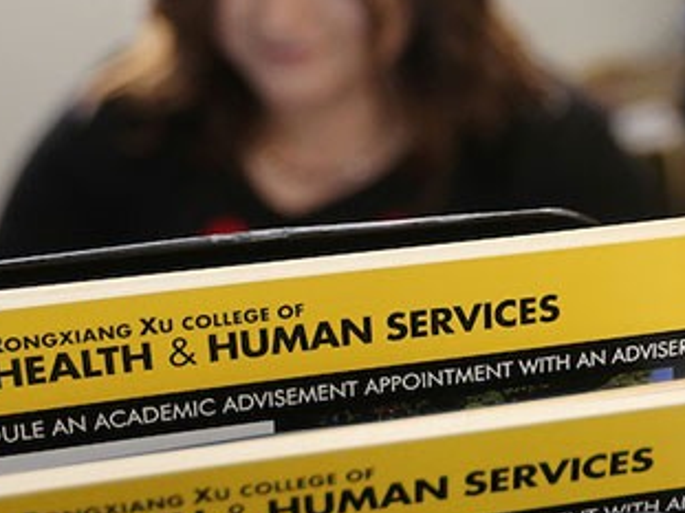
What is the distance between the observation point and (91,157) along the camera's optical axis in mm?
1373

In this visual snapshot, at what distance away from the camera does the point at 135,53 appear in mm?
1417

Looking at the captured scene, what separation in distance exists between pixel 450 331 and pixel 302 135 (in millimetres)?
952

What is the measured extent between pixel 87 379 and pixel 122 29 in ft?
6.46

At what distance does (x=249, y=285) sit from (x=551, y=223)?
4.3 inches

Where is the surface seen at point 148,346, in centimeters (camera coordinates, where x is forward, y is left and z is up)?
(41, 6, -3)

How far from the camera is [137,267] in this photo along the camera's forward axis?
437 millimetres

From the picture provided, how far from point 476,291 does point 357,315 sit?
38mm

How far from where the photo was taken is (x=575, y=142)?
1.32 metres

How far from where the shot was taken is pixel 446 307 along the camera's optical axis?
424 millimetres

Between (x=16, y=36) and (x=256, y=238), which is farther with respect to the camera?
(x=16, y=36)

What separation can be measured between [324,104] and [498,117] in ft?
0.57

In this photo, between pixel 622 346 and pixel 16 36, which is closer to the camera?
pixel 622 346

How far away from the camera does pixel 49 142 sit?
1.39 meters

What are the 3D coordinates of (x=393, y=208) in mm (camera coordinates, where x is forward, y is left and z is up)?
(1313, -49, 46)

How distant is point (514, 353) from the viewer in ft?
1.42

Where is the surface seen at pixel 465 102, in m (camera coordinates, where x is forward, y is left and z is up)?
(1.30, -0.12, 0.15)

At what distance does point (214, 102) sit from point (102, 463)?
99cm

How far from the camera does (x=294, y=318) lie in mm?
417

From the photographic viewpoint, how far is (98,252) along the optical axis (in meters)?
0.44

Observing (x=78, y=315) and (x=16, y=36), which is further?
(x=16, y=36)
